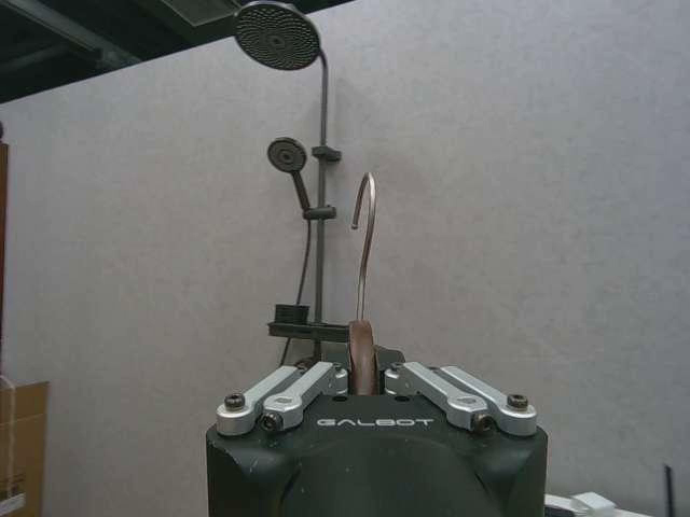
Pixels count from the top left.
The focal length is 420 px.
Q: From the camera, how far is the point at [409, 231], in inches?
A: 49.8 inches.
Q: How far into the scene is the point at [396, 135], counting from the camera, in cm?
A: 129.5 centimetres.
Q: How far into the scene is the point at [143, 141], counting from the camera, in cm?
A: 177.8 centimetres.
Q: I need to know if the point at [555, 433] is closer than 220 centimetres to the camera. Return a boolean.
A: True
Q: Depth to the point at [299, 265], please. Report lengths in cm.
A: 142.1 centimetres.
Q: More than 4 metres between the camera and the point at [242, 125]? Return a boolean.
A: False
